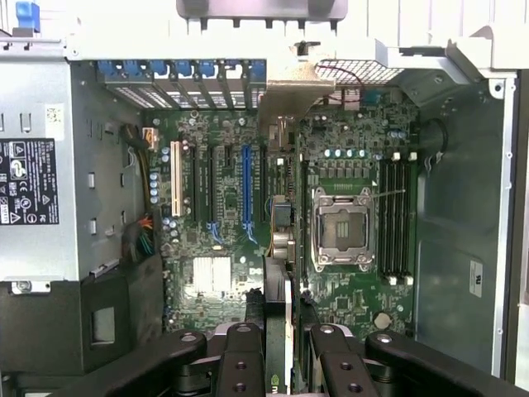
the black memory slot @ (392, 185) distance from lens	39.1 cm.
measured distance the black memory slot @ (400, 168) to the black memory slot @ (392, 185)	2.3 cm.
